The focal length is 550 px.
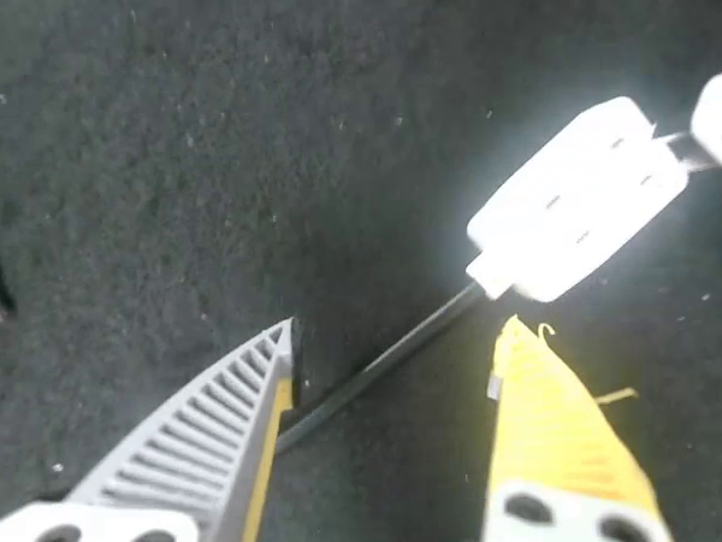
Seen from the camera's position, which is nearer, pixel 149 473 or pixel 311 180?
pixel 149 473

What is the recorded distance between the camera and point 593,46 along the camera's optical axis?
159mm

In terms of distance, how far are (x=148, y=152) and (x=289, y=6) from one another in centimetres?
5.5

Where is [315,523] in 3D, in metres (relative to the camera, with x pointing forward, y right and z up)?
(0.147, -0.012, -0.066)

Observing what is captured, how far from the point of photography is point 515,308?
155 mm

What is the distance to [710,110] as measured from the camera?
0.377 ft

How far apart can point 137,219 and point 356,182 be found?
5.8 centimetres

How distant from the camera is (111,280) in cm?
14.0

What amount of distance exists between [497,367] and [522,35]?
0.099 m

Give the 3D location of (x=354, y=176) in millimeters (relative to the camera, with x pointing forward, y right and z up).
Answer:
(150, -2, 26)

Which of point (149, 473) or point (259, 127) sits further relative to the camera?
point (259, 127)

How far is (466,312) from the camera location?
15.3 centimetres

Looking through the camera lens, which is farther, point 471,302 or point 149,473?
point 471,302

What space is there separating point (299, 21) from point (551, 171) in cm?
7.9

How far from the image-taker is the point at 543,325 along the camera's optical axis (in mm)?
156

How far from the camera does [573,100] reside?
0.158 meters

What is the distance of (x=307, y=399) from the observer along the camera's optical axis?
0.147 meters

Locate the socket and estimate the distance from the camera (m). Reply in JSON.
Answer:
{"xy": [581, 201], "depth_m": 0.140}
